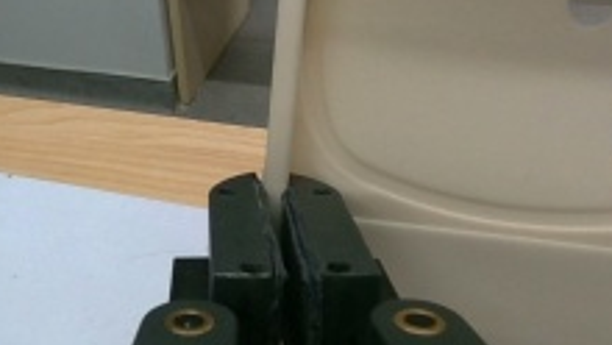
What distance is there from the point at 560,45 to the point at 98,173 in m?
0.241

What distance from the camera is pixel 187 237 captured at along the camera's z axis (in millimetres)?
244

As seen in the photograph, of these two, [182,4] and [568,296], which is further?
[182,4]

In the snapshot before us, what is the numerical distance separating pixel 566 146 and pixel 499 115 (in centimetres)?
1.4

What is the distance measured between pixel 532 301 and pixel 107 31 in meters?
1.434

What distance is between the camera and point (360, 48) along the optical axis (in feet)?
0.447

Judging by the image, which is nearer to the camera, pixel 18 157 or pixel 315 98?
pixel 315 98

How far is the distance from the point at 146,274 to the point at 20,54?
1487 mm

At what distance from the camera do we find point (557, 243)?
13.3 cm

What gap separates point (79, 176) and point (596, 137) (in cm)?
24.8

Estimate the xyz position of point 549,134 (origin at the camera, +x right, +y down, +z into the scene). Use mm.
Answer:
(49, -8, 133)

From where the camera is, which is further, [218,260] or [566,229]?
[566,229]

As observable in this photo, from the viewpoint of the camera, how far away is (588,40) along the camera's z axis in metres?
0.126

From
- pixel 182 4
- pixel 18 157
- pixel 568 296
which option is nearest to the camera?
pixel 568 296

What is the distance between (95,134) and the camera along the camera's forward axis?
33.7cm

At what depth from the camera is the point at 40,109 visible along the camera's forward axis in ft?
1.169

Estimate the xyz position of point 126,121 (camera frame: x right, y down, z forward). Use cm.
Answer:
(-10.6, -3.0, 34.8)

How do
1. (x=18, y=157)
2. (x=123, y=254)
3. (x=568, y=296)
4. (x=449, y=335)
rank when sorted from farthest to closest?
(x=18, y=157) > (x=123, y=254) > (x=568, y=296) > (x=449, y=335)

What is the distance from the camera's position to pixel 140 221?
252 mm

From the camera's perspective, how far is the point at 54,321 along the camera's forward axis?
0.678 ft

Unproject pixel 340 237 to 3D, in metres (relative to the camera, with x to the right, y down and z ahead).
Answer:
(0.005, 0.009, 0.087)

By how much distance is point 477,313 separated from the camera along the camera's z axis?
13.4 centimetres

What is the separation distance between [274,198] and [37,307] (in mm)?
143
